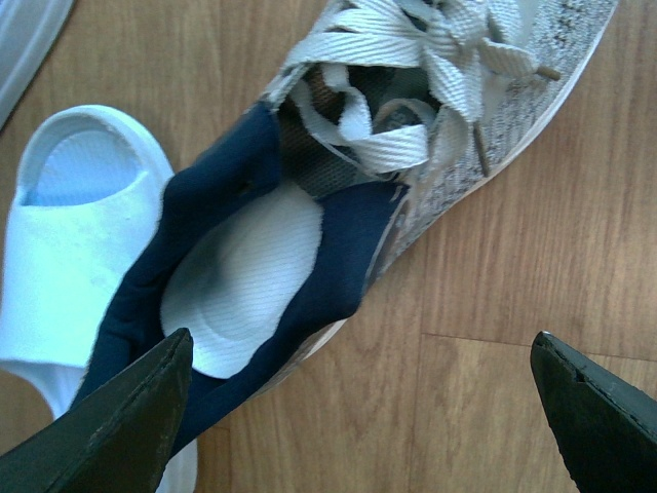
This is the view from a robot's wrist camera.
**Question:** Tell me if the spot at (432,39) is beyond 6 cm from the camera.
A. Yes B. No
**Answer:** A.

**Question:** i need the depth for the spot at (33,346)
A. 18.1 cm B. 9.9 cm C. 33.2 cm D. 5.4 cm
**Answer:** A.

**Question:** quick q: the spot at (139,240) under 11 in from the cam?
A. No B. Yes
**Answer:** B.

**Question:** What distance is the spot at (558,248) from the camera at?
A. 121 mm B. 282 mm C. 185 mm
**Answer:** C.

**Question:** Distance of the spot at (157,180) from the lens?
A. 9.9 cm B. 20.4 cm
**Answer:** B.

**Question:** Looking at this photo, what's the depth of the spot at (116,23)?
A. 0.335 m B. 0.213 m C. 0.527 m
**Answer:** B.

